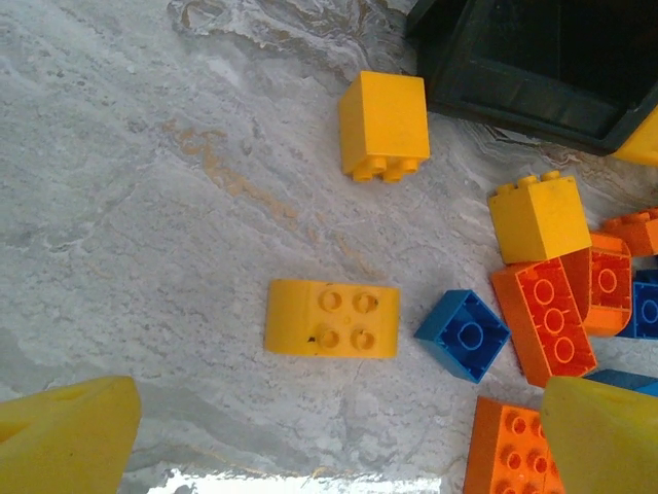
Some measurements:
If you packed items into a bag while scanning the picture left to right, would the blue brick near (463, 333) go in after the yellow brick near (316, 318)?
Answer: yes
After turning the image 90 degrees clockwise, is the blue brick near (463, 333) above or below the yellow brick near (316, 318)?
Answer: below
